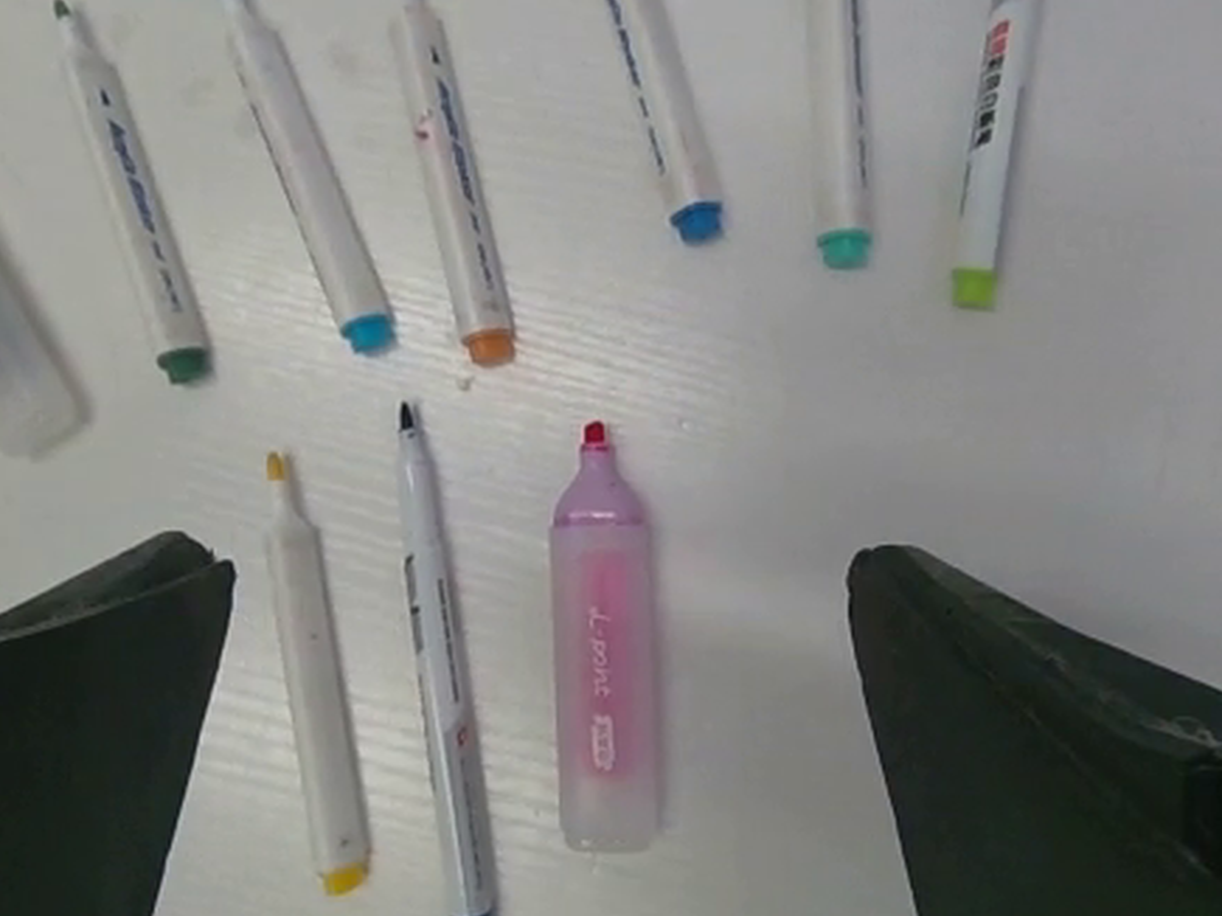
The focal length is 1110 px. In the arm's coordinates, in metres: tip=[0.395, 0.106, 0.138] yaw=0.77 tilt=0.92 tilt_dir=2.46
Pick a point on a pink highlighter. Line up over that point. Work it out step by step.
Pink highlighter: pixel (605, 667)
Where the gripper would land: (618, 525)
Offset right in the picture ≈ -0.003 m
Offset up in the picture ≈ -0.035 m
Picture right, in the arm's axes = (cos(yaw), sin(yaw)) = (cos(0.77), sin(0.77)) = (0.718, 0.696)
Picture up, in the arm's axes = (-sin(yaw), cos(yaw)) = (-0.696, 0.718)
Move = offset right × picture right + offset up × picture up = -0.003 × (0.718, 0.696) + (-0.035) × (-0.696, 0.718) = (0.022, -0.027) m
Target = tip + move = (0.395, 0.106) + (0.022, -0.027) = (0.417, 0.079) m
Distance to move = √(0.022² + (-0.027)²) = 0.035 m
Lined up already (within 0.02 m)? 0.035 ≥ 0.02, so no
